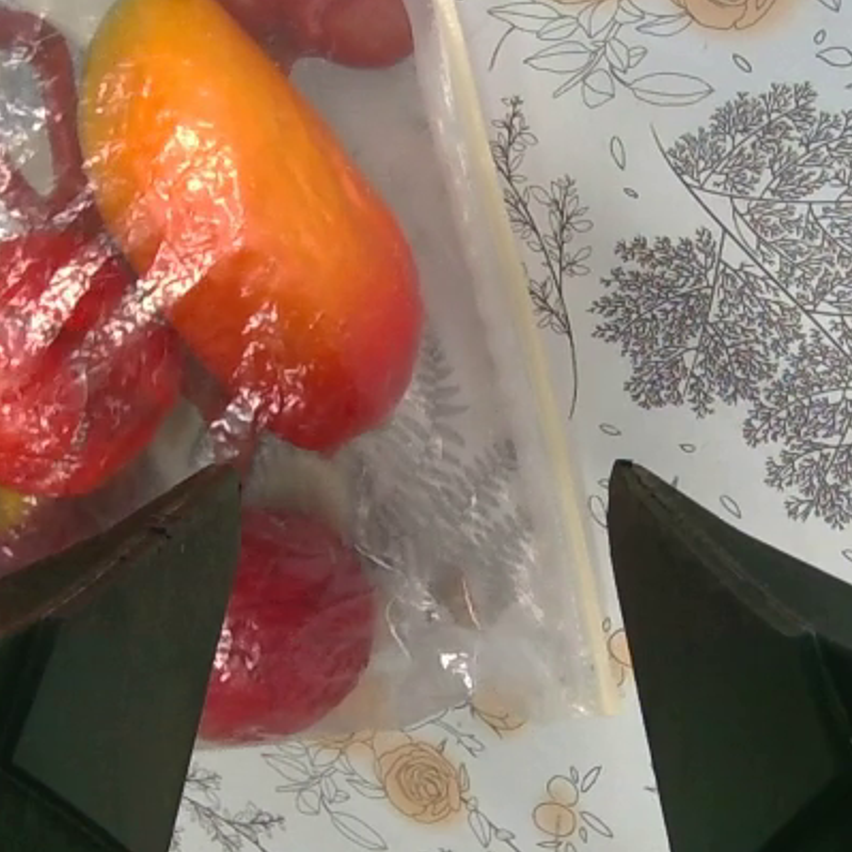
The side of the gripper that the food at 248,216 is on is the left.
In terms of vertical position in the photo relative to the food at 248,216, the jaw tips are further down.
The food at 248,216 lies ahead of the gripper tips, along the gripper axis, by 7 centimeters.
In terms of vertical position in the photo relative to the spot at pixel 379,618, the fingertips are further up.
